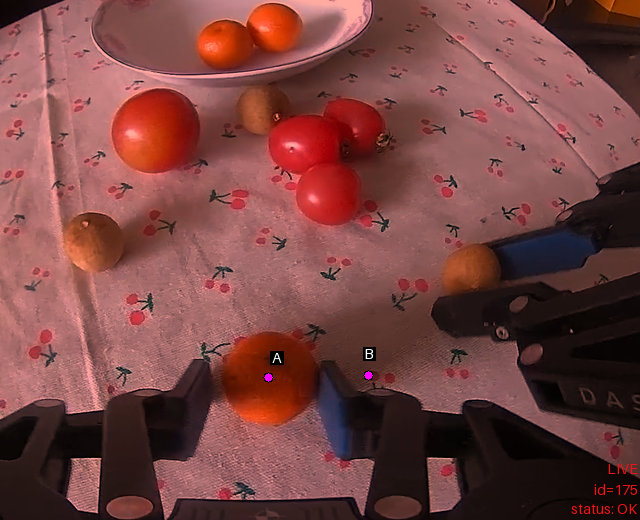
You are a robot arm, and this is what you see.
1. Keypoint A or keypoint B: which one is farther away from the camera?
keypoint B
